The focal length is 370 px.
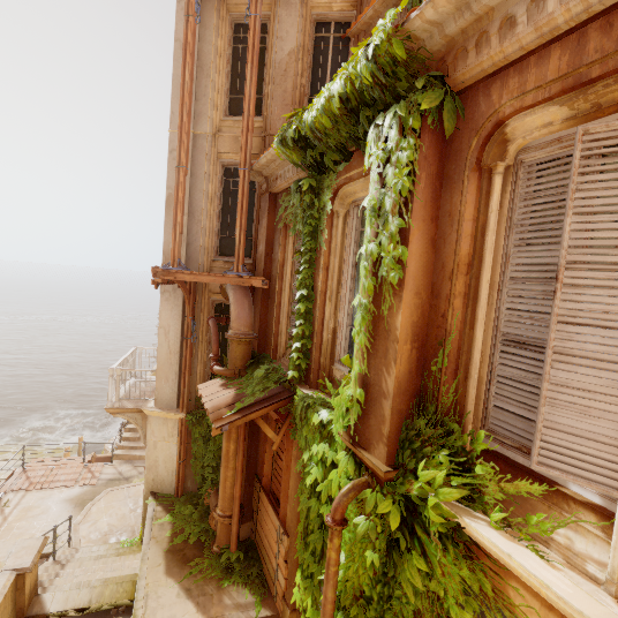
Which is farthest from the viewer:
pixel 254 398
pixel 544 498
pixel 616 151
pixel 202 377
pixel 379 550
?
pixel 202 377

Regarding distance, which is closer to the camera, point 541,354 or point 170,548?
point 541,354

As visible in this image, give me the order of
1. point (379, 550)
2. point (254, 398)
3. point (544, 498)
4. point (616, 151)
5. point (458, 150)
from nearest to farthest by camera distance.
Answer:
point (616, 151), point (544, 498), point (458, 150), point (379, 550), point (254, 398)

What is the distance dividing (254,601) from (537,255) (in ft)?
26.6

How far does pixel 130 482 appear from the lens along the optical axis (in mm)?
14682

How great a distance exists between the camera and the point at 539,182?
322cm

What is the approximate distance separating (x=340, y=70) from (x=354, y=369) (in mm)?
3605

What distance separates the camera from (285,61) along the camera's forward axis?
9570mm

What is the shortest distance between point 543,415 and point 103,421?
41.9 metres

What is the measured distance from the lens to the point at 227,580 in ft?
25.3

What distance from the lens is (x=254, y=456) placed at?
897 cm

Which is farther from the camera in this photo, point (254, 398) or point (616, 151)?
point (254, 398)

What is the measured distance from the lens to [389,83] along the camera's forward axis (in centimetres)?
383

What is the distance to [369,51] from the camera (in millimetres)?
3704

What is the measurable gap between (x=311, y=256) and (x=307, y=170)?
165 cm

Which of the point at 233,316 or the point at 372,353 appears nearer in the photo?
the point at 372,353

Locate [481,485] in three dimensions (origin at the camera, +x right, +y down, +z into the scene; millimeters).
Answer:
(1507, 1553, 3292)

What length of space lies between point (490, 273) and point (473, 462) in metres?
1.74

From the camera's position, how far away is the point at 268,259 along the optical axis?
345 inches

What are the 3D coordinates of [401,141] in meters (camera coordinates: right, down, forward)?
(0.95, -1.72, 3.82)

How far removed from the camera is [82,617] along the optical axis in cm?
679

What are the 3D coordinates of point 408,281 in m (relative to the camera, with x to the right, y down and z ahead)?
(1.02, -0.28, 3.82)

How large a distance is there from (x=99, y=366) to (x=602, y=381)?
210 feet
